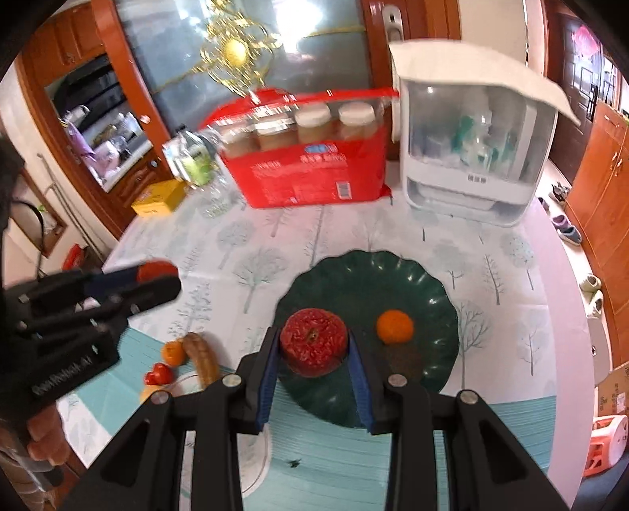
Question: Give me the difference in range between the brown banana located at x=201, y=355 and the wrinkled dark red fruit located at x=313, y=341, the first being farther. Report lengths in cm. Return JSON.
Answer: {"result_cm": 18.9}

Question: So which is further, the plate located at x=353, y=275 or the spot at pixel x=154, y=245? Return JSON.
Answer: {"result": "spot at pixel x=154, y=245"}

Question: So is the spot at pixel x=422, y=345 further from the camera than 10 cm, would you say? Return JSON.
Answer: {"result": true}

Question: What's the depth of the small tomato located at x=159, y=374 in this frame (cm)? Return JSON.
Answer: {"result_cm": 28.5}

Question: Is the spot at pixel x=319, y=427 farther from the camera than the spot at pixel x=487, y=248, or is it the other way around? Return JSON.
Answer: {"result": "spot at pixel x=487, y=248"}

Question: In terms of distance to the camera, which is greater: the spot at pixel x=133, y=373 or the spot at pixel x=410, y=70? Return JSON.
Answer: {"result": "spot at pixel x=133, y=373"}

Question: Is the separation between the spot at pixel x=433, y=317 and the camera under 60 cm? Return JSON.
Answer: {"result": true}

